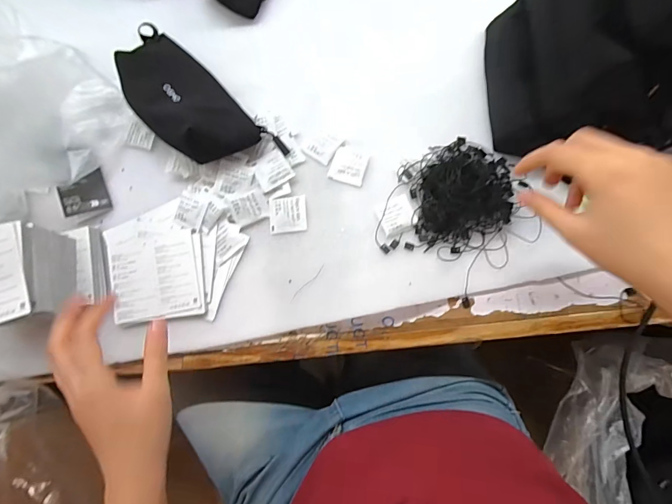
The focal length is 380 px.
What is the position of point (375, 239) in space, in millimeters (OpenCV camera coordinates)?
(43, -14, 411)

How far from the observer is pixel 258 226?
43.7 cm

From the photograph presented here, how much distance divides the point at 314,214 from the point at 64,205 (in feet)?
0.997

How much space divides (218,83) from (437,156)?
0.275m

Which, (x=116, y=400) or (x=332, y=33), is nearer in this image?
(x=116, y=400)

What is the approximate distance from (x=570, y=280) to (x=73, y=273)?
0.556 metres

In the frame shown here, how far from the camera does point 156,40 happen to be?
1.592 ft

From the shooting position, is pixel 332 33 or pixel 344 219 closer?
pixel 344 219

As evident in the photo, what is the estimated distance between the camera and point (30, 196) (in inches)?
18.97

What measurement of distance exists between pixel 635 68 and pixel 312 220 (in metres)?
0.321

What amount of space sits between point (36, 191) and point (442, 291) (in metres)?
0.523

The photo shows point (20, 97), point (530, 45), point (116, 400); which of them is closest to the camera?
point (116, 400)

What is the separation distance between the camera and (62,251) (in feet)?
1.404

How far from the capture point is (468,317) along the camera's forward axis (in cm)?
40.3

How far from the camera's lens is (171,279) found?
0.433 meters

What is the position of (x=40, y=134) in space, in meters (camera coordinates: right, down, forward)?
(-0.360, -0.143, 0.458)

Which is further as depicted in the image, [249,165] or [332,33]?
[332,33]

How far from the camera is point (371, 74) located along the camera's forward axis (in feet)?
1.561

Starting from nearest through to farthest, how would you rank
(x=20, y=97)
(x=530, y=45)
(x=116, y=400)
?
1. (x=116, y=400)
2. (x=530, y=45)
3. (x=20, y=97)

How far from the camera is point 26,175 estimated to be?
1.532 feet

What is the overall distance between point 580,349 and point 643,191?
1.278 feet

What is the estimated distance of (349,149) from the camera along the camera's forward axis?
441 mm

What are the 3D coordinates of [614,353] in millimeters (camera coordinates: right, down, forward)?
(385, 140, 517)
